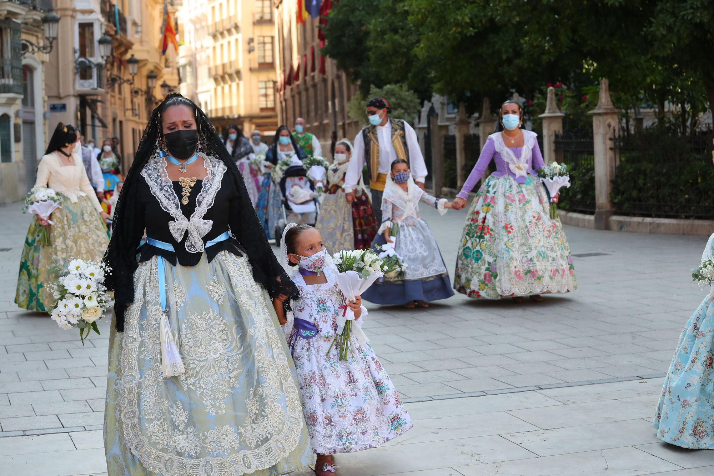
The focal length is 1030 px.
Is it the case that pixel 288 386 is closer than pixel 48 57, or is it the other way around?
pixel 288 386

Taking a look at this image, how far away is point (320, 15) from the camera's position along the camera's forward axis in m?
38.6

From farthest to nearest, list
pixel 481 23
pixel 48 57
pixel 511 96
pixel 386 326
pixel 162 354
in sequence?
1. pixel 48 57
2. pixel 511 96
3. pixel 481 23
4. pixel 386 326
5. pixel 162 354

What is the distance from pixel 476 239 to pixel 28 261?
4.32 m

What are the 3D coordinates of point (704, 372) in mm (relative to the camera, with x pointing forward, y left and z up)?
(4984, -1674, -651)

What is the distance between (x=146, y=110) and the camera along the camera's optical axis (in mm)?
60750

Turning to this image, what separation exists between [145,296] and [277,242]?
1179 cm

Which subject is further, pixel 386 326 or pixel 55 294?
pixel 386 326

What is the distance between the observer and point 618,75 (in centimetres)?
1856

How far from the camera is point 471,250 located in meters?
9.73

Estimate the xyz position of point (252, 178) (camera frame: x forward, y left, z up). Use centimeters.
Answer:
(1778, 180, 103)

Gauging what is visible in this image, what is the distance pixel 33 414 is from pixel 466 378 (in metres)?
2.74

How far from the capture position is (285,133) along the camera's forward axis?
15688 mm

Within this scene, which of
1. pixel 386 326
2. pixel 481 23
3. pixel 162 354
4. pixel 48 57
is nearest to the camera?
pixel 162 354

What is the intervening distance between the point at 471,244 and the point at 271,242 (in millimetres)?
7617

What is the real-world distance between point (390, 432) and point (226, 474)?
0.96 m

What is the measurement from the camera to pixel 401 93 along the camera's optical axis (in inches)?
1144

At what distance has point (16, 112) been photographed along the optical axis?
30.5m

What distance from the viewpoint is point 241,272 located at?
456 centimetres

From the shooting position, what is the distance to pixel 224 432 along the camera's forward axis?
13.9 ft

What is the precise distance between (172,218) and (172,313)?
443 mm

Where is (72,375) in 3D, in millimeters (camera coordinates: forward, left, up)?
(7262, 2000, -963)

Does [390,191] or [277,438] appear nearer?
[277,438]
